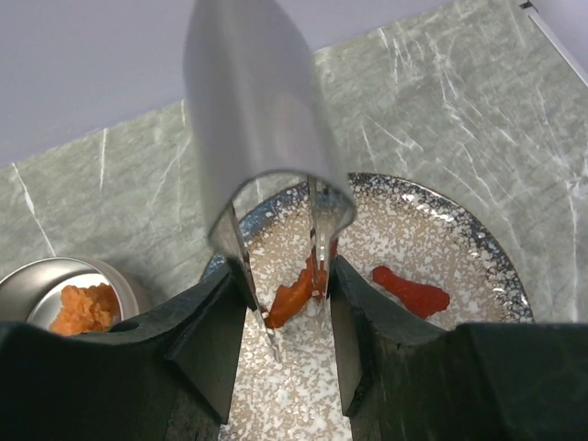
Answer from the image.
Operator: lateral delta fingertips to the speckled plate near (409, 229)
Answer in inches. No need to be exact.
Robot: Right by 4 in
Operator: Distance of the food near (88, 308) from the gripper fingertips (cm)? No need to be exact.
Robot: 17 cm
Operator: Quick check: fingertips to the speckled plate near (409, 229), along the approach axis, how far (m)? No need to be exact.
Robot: 0.12 m
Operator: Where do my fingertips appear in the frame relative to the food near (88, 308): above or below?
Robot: Above
